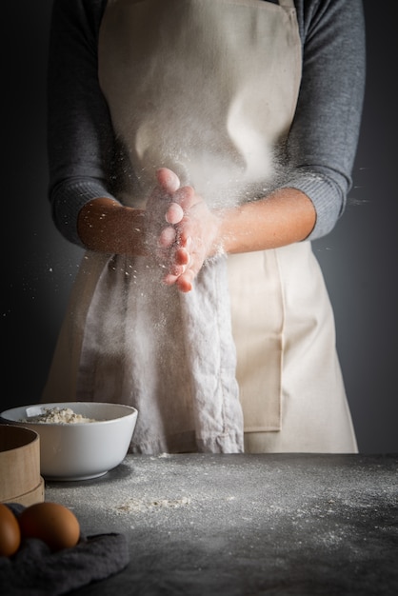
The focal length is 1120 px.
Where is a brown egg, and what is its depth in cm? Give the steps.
Position in the image: (50, 525)
Edges: (20, 515), (79, 535)
Apparent size = √((79 − 20)² + (535 − 515)²) = 62 px
True size ≈ 5.3 cm
Distance = focal length × true size / apparent size = 1120 × 5.3 / 62 = 95.7 cm
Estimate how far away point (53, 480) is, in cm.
121.3
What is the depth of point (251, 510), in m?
1.102
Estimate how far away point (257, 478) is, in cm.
121.3
